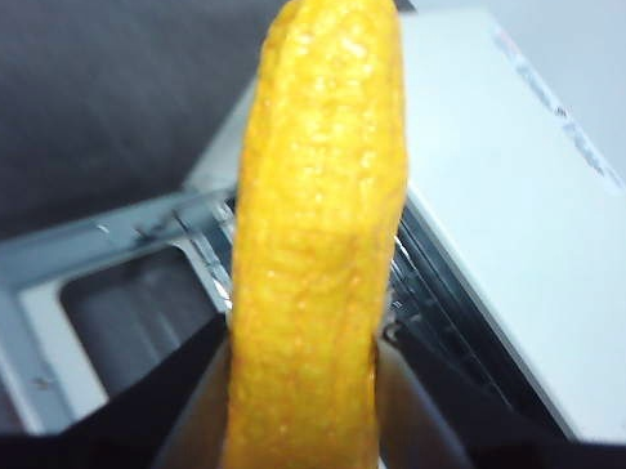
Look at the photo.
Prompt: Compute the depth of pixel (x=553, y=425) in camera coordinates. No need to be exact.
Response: 0.28 m

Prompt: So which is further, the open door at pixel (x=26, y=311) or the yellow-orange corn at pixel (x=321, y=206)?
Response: The open door

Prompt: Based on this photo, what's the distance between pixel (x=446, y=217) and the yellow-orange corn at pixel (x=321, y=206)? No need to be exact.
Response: 0.20 m

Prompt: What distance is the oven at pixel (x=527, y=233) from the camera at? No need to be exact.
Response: 0.32 m

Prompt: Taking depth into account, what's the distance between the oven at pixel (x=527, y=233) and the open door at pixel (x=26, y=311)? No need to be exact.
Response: 0.28 m

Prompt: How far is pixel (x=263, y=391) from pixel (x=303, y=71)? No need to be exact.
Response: 0.06 m

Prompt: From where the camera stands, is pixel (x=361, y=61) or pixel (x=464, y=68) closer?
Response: Pixel (x=361, y=61)

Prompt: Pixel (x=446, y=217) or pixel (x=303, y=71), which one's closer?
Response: Pixel (x=303, y=71)

